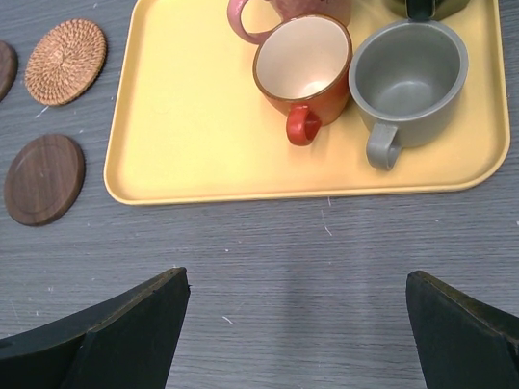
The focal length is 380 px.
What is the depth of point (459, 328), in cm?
9.9
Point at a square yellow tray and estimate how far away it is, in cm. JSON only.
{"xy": [197, 137], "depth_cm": 31.1}
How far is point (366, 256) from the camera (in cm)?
25.2
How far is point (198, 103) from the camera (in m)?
0.319
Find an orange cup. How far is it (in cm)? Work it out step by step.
Pixel: (300, 64)
Edges: (281, 23), (337, 118)
Apparent size = √((337 - 281)² + (118 - 23)²) = 110 px
Physical size ≈ 7.1 cm
Distance = focal length · physical size / apparent size = 380 · 7.1 / 110 = 24.5 cm
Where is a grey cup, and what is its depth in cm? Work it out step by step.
Pixel: (409, 68)
Edges: (396, 22), (427, 142)
Apparent size = √((427 - 396)² + (142 - 22)²) = 124 px
Physical size ≈ 7.4 cm
Distance = focal length · physical size / apparent size = 380 · 7.4 / 124 = 22.7 cm
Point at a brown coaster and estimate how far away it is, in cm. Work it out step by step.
Pixel: (65, 64)
Edges: (32, 95), (99, 28)
Apparent size = √((99 - 32)² + (95 - 28)²) = 95 px
Physical size ≈ 9.6 cm
Distance = focal length · physical size / apparent size = 380 · 9.6 / 95 = 38.4 cm
